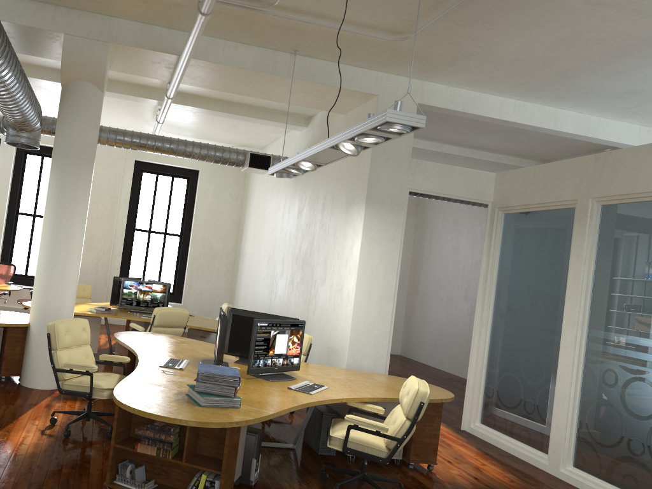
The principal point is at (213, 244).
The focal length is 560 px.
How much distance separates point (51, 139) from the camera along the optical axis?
1313 cm

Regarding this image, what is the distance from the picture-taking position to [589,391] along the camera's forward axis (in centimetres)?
574

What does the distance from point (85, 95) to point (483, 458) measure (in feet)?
20.2

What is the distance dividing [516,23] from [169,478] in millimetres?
5239

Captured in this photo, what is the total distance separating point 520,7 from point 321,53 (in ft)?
7.36

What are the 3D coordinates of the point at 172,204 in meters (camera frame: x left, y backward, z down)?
(1.57, -21.70, -1.55)

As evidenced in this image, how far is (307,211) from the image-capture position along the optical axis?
9248mm

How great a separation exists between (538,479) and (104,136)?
24.6 ft

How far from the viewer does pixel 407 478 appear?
5238mm

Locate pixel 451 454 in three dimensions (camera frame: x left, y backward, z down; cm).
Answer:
(-261, -619, 231)

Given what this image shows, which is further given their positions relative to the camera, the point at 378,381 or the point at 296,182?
the point at 296,182

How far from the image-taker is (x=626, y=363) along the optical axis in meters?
5.38

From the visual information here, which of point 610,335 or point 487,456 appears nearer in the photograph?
point 610,335

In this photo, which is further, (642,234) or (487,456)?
(487,456)

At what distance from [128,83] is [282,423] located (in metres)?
5.75

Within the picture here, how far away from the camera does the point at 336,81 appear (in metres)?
7.08

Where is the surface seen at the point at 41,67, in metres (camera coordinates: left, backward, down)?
(2.70, -8.86, -2.78)

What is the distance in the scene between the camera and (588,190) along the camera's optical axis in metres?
5.99

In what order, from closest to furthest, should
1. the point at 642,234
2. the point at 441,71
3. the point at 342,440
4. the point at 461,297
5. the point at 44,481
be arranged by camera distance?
the point at 44,481 < the point at 342,440 < the point at 642,234 < the point at 441,71 < the point at 461,297

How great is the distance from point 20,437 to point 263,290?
22.1ft

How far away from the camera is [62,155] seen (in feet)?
22.2

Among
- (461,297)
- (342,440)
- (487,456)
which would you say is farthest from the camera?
(461,297)

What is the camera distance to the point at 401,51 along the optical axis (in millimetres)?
6486
